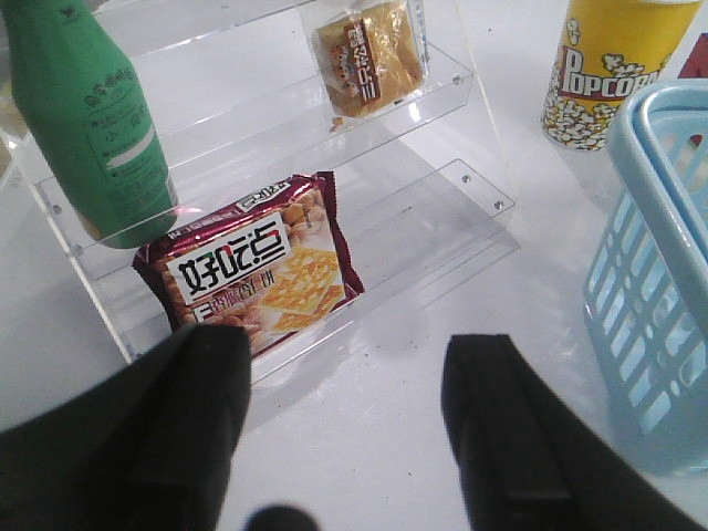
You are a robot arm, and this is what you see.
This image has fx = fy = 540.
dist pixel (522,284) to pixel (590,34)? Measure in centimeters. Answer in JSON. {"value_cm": 23.8}
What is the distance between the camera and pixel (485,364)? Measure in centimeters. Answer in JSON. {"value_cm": 10.1}
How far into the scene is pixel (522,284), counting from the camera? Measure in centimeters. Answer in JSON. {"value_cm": 48.0}
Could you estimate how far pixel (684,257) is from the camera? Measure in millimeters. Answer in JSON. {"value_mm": 270}
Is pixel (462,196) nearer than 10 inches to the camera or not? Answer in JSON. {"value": false}
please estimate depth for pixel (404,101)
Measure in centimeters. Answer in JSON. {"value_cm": 45.7}
